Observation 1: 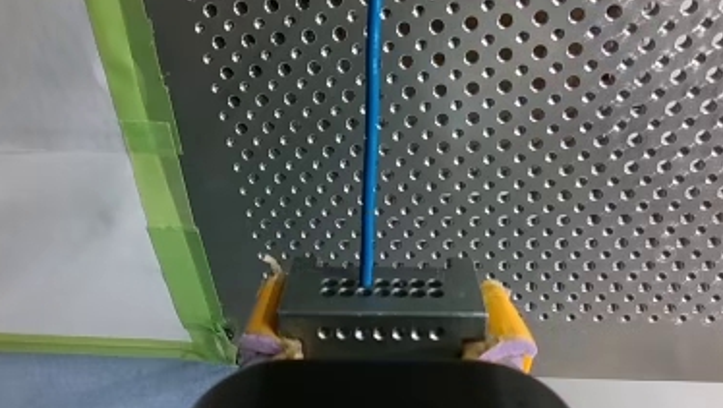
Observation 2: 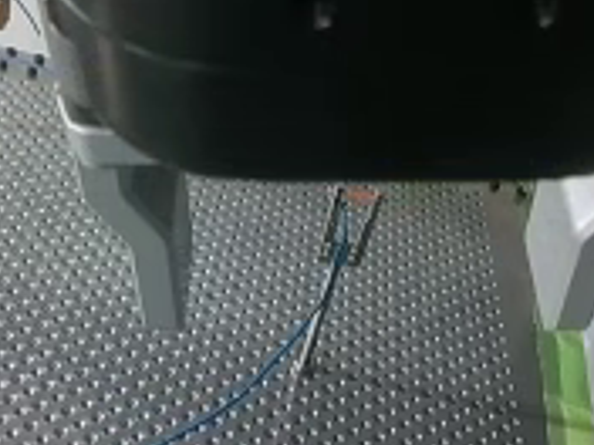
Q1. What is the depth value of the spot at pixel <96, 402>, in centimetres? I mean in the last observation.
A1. The spot at pixel <96, 402> appears at a camera distance of 70.6cm.

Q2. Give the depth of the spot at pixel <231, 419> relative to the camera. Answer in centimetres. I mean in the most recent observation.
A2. The camera sees the spot at pixel <231, 419> at a depth of 72.4cm.

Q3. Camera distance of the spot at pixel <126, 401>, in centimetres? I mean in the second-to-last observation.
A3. The spot at pixel <126, 401> sits 63.3cm from the camera.

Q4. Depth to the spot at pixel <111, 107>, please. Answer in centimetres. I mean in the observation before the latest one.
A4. In camera coordinates, the spot at pixel <111, 107> has a depth of 42.2cm.

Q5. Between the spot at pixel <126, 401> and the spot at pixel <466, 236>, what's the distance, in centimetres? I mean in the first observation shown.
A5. The distance of the spot at pixel <126, 401> from the spot at pixel <466, 236> is about 43.2cm.

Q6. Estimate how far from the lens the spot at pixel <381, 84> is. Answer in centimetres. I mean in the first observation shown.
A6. The spot at pixel <381, 84> sits 37.6cm from the camera.

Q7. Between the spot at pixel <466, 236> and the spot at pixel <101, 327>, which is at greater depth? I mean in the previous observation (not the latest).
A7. In terms of distance to the camera, between the spot at pixel <466, 236> and the spot at pixel <101, 327> the larger belongs to the spot at pixel <101, 327>.

